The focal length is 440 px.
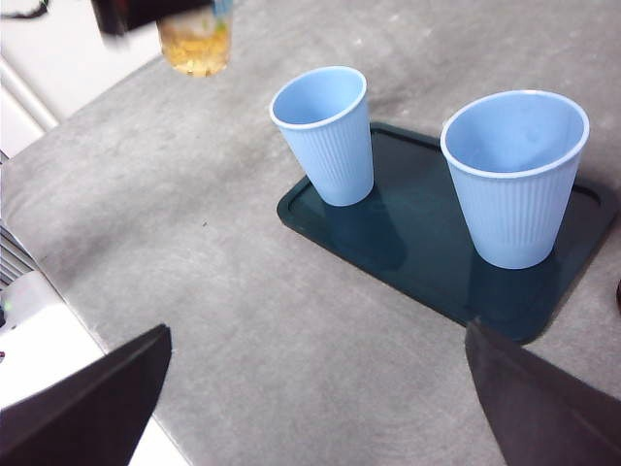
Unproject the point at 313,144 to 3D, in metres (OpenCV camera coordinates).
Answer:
(-0.004, -0.072, 0.357)

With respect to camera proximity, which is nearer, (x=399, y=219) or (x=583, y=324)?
(x=583, y=324)

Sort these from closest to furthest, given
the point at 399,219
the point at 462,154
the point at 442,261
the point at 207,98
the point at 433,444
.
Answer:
the point at 433,444 → the point at 462,154 → the point at 442,261 → the point at 399,219 → the point at 207,98

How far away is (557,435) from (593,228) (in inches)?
11.65

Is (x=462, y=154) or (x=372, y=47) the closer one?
(x=462, y=154)

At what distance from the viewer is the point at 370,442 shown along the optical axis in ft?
0.938

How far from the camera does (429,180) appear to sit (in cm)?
41.5

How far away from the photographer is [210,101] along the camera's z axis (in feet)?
2.149

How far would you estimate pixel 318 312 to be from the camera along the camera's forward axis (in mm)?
361

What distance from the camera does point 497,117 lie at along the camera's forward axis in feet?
0.999

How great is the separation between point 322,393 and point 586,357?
175 millimetres

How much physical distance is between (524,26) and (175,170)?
1.534 ft

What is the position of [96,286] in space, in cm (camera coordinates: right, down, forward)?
(-23.4, 5.8, 46.4)

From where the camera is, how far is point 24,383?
1.321 feet

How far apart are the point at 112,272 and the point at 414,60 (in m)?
0.441

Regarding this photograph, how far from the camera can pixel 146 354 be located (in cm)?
10.6

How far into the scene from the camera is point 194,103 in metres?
0.668
